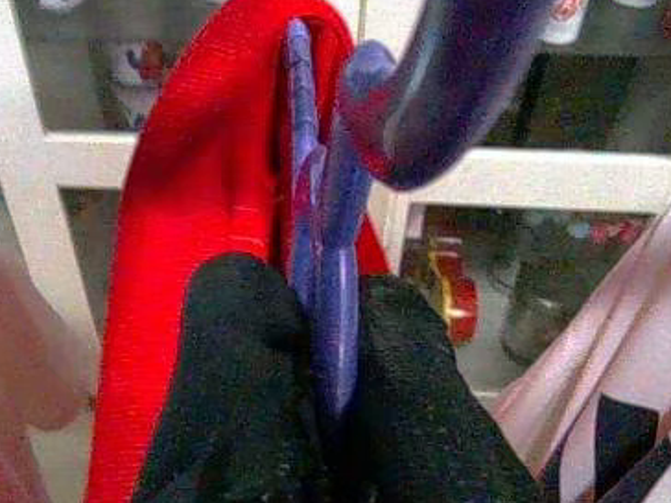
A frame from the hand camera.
What is the Euclidean distance between the surface at [518, 310] and the surface at [137, 48]?
Roughly 54.0 cm.
What's the distance between the surface at [39, 185] and the surface at [373, 448]?
Roughly 71.0 cm.
Work out which of the surface at [373, 448] and the surface at [518, 310] is closer to the camera.
The surface at [373, 448].
How far are the surface at [23, 155] and the surface at [583, 17] from each other?
Roughly 54.4 cm.
Distance from camera to the surface at [424, 402]: does it exceed 16 cm? Yes or no?
No.
What depth does the camera see the surface at [137, 48] at?
Roughly 68.8 cm.
